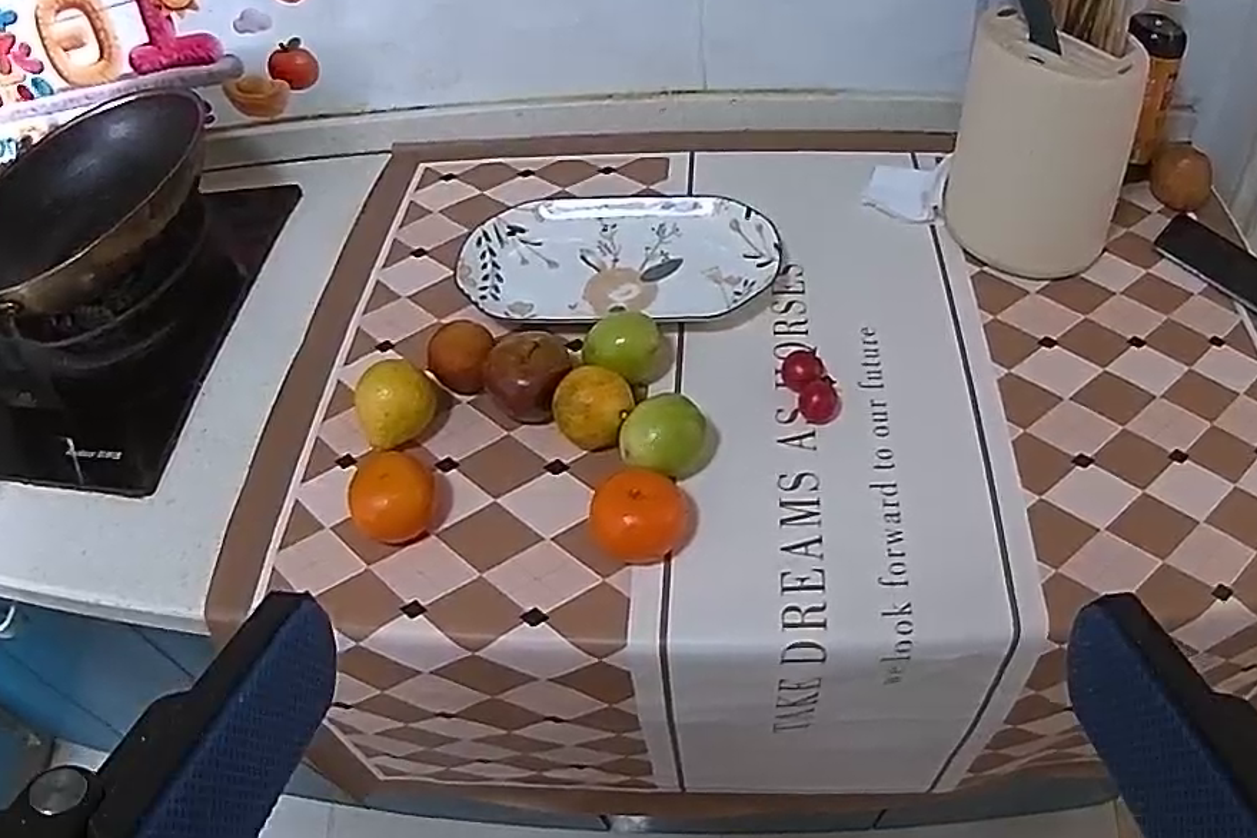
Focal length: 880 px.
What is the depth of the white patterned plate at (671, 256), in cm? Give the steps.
Physical size ≈ 28.0 cm
Edges: (458, 259), (781, 259)
Size in pixels = 781 - 458 = 323 px
Distance = focal length × physical size / size in pixels = 880 × 28.0 / 323 = 76.3 cm
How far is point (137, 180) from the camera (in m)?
0.767
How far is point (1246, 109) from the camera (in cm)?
85.4
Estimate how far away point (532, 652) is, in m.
0.533
